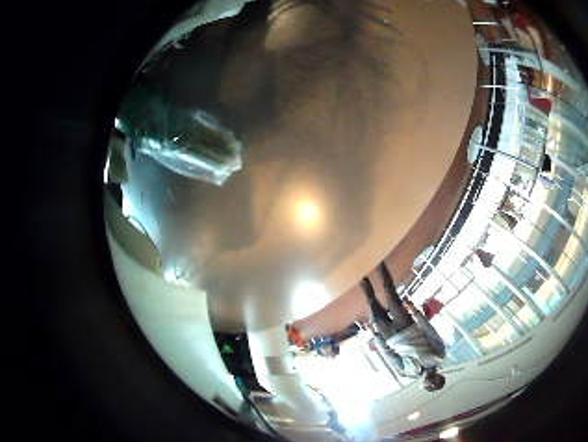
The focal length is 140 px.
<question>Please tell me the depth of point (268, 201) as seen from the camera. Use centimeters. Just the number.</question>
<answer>8</answer>
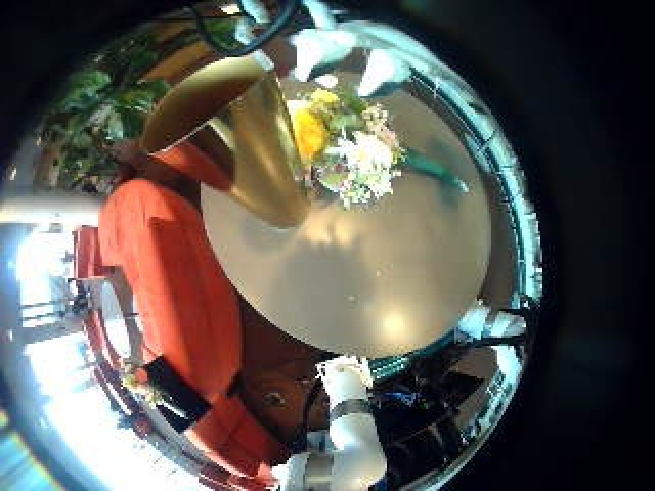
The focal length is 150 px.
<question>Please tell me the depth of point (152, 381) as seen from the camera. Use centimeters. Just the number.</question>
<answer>51</answer>
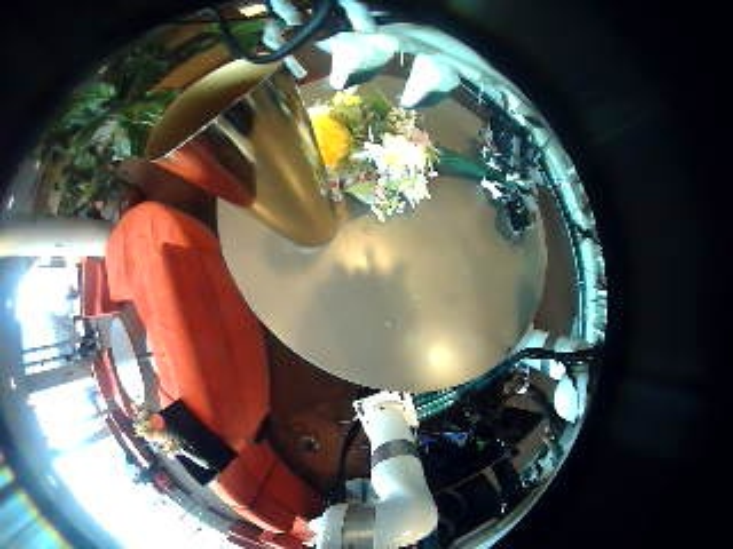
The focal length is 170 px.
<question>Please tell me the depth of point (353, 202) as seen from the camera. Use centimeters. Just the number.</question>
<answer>28</answer>
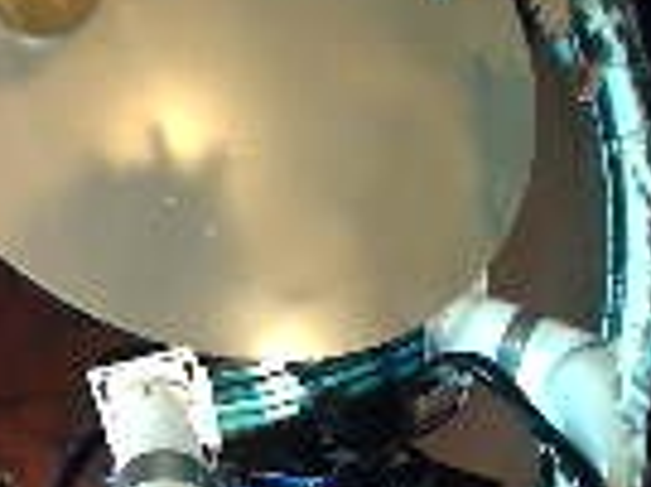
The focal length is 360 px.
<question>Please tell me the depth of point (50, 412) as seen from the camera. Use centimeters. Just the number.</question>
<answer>81</answer>
